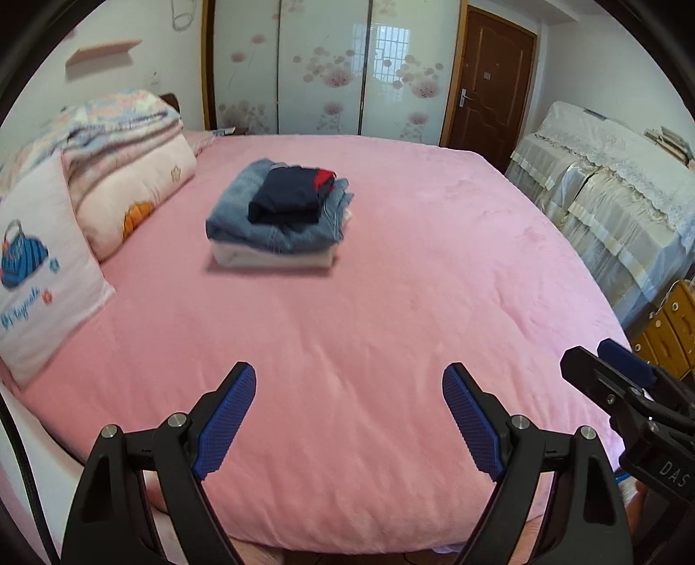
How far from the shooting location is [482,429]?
0.222ft

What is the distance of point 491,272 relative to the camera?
0.576 metres

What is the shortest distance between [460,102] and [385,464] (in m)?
3.085

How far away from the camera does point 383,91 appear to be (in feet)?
5.517

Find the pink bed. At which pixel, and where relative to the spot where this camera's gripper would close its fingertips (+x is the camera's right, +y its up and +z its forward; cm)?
(390,304), offset (8.0, 1.8, 35.6)

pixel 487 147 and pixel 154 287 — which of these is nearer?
pixel 154 287

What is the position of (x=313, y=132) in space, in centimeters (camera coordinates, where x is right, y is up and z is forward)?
(-28.2, 139.0, 197.3)

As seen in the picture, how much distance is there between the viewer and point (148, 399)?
310 mm

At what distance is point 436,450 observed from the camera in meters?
0.306

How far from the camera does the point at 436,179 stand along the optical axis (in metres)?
0.979

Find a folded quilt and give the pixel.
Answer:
[122, 125]

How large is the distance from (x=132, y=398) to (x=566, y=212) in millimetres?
1912

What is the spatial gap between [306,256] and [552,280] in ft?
2.101

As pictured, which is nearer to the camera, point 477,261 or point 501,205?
point 477,261

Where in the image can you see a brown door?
(491, 82)

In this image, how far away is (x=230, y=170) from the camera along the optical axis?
0.964m

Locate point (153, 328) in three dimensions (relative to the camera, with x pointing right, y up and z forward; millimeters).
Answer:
(-361, -61, 403)

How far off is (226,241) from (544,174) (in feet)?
6.228

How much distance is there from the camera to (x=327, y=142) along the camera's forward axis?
4.225ft

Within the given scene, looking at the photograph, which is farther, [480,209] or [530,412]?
[480,209]
